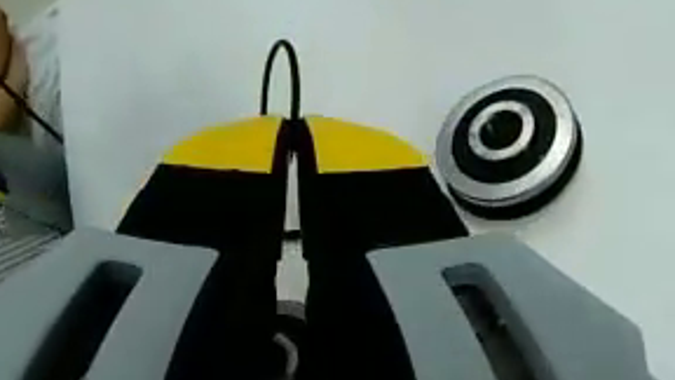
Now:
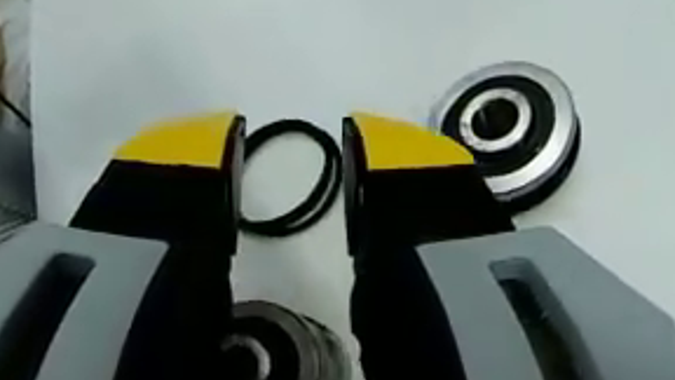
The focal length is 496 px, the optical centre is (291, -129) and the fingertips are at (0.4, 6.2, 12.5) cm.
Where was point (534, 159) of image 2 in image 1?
[535, 168]
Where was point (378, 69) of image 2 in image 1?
[396, 81]
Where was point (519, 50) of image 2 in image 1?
[523, 64]
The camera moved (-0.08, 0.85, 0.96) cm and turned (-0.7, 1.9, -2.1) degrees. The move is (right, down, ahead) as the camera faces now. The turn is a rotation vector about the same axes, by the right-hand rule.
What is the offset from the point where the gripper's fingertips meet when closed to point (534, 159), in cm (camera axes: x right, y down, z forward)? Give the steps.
Match in image 1: (535, 168)
Lens distortion: too large to triangulate
Depth by eye ≈ 9.4 cm
Right of the camera ≈ 5.8 cm
Down from the camera ≈ 6.9 cm
From the fingertips = (right, down, depth) - fingertips = (5.8, 6.9, 9.4) - (0.4, 6.2, 12.5) = (5.4, 0.7, -3.1) cm
Between the fingers? no
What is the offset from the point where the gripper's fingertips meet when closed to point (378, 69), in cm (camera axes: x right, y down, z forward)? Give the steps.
Match in image 1: (396, 81)
Lens distortion: too large to triangulate
Depth by eye ≈ 17.0 cm
Right of the camera ≈ 3.2 cm
Down from the camera ≈ 7.2 cm
From the fingertips = (right, down, depth) - fingertips = (3.2, 7.2, 17.0) - (0.4, 6.2, 12.5) = (2.8, 1.0, 4.5) cm
Between the fingers? no
